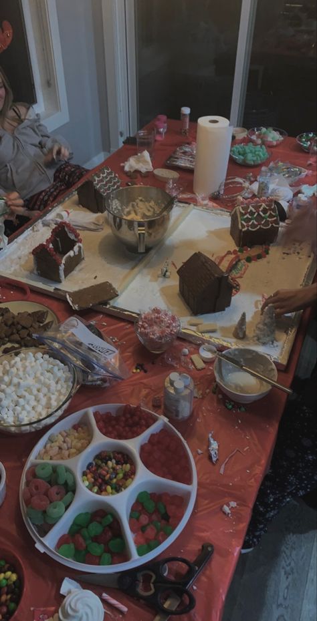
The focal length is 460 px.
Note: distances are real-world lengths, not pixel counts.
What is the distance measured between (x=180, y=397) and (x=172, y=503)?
0.24 meters

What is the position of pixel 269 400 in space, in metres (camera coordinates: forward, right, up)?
(1.22, 0.29, -0.24)

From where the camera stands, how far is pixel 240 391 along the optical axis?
1.20 m

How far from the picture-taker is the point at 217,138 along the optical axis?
6.47 feet

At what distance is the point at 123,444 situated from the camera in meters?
1.03

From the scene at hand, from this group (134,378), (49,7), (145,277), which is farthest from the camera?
(49,7)

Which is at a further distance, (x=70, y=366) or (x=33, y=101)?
(x=33, y=101)

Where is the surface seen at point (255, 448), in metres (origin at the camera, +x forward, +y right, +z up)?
(1.11, 0.23, -0.33)

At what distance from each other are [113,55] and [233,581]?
11.6ft

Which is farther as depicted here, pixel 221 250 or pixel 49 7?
pixel 49 7

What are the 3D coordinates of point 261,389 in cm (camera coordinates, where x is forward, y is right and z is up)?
(120, 27, -21)

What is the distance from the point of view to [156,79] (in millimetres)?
4047

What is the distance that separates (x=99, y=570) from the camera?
0.86m

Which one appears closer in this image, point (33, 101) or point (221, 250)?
point (221, 250)

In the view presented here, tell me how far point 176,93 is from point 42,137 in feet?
6.77

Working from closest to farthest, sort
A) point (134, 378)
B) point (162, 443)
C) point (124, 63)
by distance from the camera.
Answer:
point (162, 443), point (134, 378), point (124, 63)

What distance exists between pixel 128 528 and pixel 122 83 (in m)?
3.63

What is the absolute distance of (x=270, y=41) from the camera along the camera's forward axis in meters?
3.57

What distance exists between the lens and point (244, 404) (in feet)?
3.96

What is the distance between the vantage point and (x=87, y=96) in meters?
3.64

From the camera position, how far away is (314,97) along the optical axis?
3.88 meters

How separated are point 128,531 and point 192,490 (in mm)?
157

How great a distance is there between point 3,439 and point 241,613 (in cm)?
103
